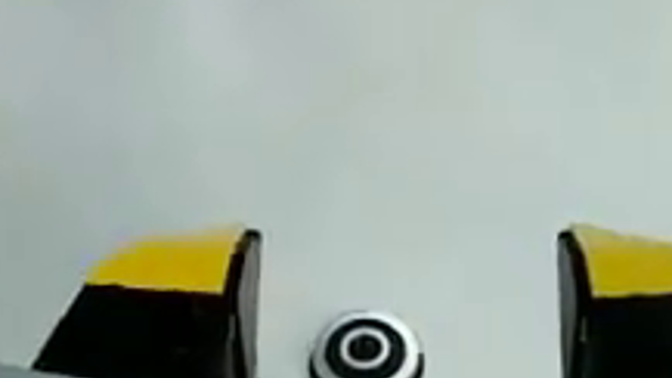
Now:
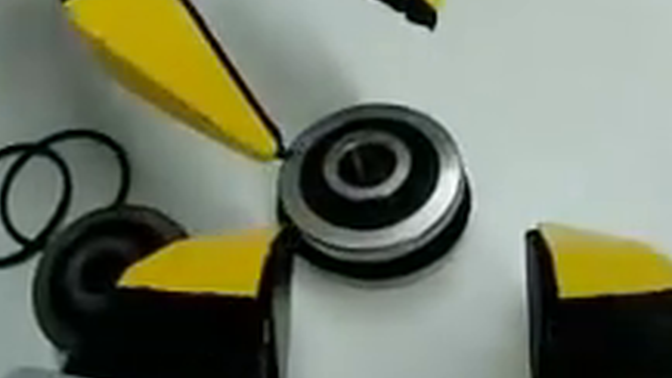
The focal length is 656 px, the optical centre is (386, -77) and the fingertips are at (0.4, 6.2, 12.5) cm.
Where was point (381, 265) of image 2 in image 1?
out of view
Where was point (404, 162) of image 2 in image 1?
[386, 348]
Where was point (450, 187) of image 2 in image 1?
[413, 359]
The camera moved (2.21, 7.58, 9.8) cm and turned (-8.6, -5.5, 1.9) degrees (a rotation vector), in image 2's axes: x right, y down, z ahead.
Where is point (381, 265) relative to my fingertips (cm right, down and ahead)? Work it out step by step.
Match in image 1: out of view, so can't triangulate
Depth ≈ 12.5 cm
Right of the camera ≈ -0.1 cm
Down from the camera ≈ 7.2 cm
From the fingertips = (right, down, depth) - fingertips = (-0.1, 7.2, 12.5) - (0.4, 6.2, 12.5) = (-0.5, 1.0, 0.0) cm
Between the fingers? maybe
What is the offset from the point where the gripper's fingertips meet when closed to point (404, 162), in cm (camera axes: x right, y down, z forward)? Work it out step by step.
Match in image 1: (386, 348)
Lens distortion: too large to triangulate
Depth ≈ 13.6 cm
Right of the camera ≈ 0.4 cm
Down from the camera ≈ 5.2 cm
From the fingertips = (right, down, depth) - fingertips = (0.4, 5.2, 13.6) - (0.4, 6.2, 12.5) = (0.0, -1.0, 1.1) cm
Between the fingers? maybe
